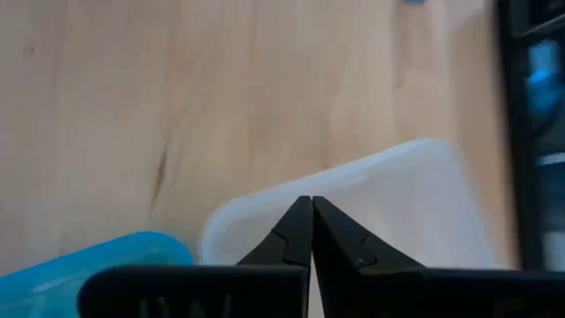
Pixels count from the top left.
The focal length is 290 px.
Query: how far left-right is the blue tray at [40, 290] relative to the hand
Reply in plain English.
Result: Laterally, the blue tray lies away from the gripper tips by 115 mm left.
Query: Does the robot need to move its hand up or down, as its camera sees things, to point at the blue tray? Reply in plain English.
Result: Going by the hand-eye camera, the hand must shift toward the blue tray down.
